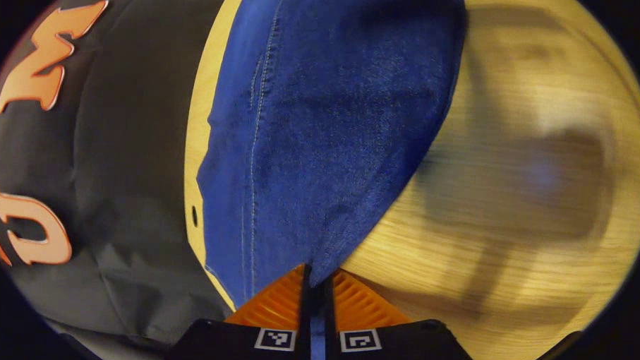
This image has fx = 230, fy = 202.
distance from camera to the spot at (281, 111) (inches)	7.0
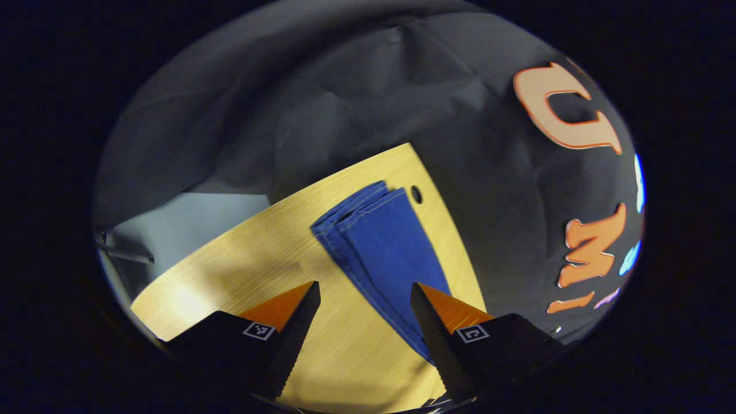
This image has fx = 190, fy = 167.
distance from camera to the spot at (464, 150) (inches)	17.0
